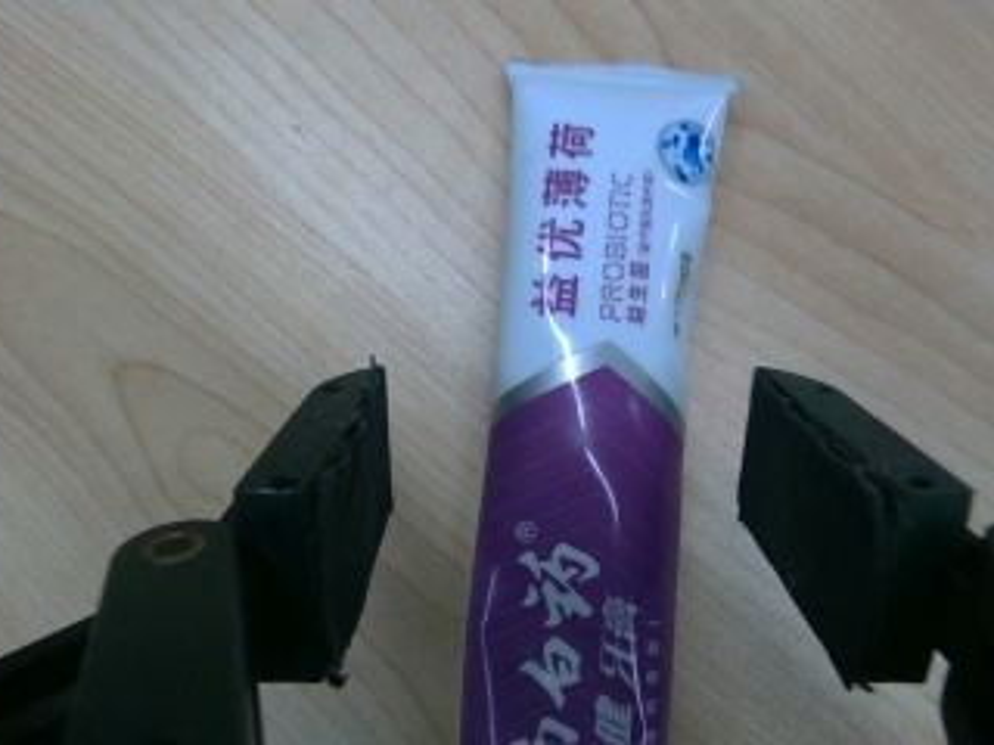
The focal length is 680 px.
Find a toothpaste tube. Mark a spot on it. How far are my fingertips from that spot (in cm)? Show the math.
Where the fingertips would meet: pixel (564, 411), depth ≈ 11.2 cm
Toothpaste tube: pixel (616, 125), depth ≈ 12.6 cm
Ahead = object depth - fingertip depth = 12.6 - 11.2 = 1.4 cm
Right of the fingertips ≈ 1.1 cm
Down from the fingertips ≈ -5.2 cm
Total distance = sqrt(ahead^2 + right^2 + down^2) = sqrt(1.4^2 + 1.1^2 + (-5.2)^2) = 5.5 cm
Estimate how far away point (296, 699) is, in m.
0.122
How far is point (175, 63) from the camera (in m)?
0.140
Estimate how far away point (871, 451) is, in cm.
7.3
